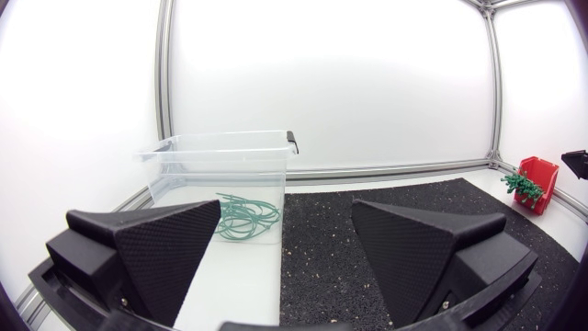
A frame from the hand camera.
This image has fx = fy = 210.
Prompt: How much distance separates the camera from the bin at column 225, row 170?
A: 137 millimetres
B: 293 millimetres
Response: B

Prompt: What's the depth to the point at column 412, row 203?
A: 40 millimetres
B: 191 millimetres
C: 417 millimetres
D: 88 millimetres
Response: C

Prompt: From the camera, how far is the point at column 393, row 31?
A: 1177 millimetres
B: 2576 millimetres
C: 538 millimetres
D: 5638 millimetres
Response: C

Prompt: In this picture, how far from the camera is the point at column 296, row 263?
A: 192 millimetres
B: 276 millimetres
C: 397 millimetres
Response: B

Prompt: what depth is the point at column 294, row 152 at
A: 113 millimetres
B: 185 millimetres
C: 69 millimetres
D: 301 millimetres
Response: D

